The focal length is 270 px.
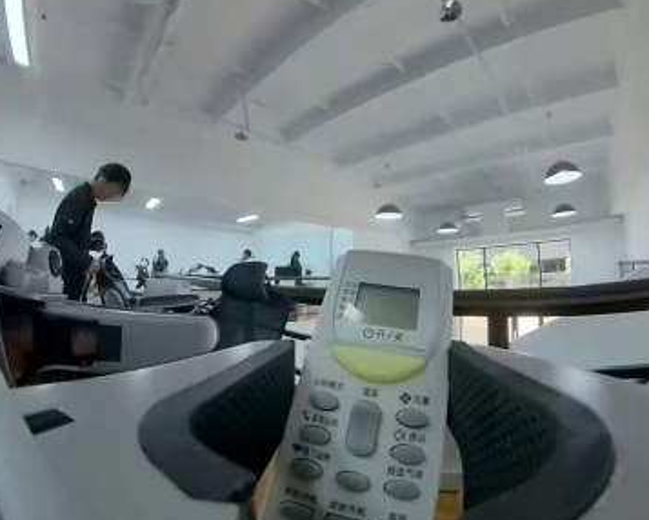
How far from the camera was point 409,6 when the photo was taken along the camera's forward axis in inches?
81.96

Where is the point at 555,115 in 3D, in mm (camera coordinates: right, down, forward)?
(3872, -2338, 3240)

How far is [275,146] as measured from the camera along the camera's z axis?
17.132ft

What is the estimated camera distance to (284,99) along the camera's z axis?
395.6 centimetres

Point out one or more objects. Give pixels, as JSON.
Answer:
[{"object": "white remote control", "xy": [364, 415]}]

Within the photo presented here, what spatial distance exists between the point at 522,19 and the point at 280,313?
12.507 ft

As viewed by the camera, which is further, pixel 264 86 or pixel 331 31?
pixel 264 86

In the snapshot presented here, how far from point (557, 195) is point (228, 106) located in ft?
22.114

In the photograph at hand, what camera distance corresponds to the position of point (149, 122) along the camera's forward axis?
3.973 m

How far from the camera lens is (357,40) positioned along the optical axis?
269.6 centimetres

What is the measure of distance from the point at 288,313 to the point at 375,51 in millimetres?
3434

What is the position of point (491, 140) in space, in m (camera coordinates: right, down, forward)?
(3.226, -2.251, 4.385)

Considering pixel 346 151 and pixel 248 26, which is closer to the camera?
pixel 248 26

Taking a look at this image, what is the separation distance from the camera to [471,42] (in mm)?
1783

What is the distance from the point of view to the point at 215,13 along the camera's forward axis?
2191mm

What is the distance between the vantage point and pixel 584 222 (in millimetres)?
4263

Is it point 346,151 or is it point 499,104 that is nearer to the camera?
point 499,104

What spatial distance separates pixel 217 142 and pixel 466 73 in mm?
4379
